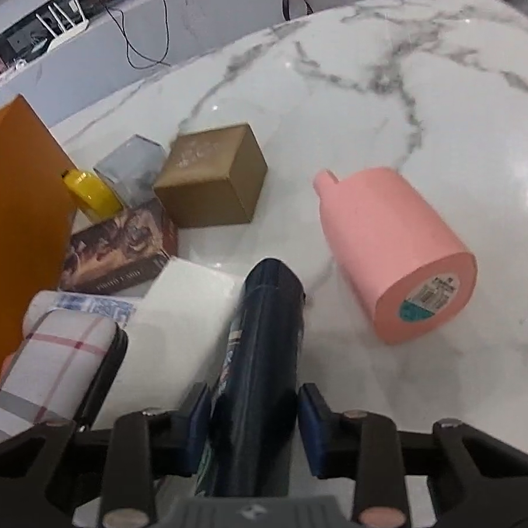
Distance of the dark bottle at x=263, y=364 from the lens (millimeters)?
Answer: ~142 millimeters
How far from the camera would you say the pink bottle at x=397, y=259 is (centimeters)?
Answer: ~17.4 centimeters
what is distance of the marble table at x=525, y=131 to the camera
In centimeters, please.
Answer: ~25.8 centimeters
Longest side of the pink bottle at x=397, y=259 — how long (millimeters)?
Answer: ~87 millimeters
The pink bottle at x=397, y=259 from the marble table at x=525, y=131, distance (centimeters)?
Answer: ~19.1 centimeters
